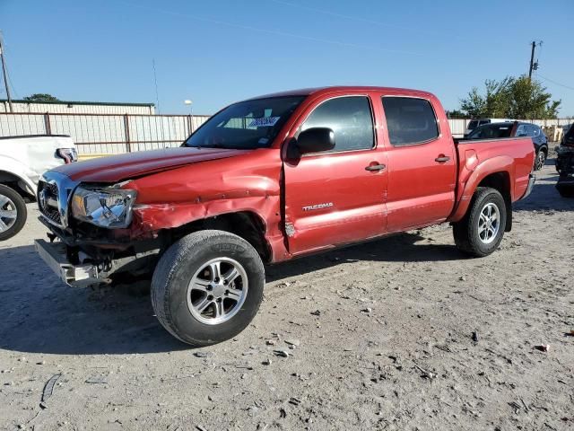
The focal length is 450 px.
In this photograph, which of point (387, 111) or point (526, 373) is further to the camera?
point (387, 111)

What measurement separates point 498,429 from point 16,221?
21.5ft

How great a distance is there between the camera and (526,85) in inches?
1831

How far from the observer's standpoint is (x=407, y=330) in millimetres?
3512

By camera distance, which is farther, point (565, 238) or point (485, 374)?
point (565, 238)

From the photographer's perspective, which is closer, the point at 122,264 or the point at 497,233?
the point at 122,264

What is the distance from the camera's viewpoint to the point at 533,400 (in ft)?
8.53

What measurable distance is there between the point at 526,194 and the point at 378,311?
11.0 ft

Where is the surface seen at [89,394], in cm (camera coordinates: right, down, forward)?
(-121, 109, 273)

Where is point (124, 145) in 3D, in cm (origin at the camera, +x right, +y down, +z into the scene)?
(-673, -287, 1852)

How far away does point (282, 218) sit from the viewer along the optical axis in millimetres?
3684

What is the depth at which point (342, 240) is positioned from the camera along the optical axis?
412cm

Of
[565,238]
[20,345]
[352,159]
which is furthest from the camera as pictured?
[565,238]

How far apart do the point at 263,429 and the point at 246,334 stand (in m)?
1.19

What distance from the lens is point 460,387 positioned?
8.93 feet

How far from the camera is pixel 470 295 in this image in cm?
422

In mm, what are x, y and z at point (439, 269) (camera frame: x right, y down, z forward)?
(1718, 610, 5035)

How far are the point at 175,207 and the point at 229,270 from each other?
2.10ft

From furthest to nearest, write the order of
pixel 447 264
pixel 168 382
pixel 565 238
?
pixel 565 238 → pixel 447 264 → pixel 168 382

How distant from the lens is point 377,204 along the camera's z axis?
4.30 metres

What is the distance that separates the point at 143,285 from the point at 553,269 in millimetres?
4389

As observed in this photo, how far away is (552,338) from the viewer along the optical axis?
11.0 feet

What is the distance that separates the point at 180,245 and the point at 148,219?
29cm
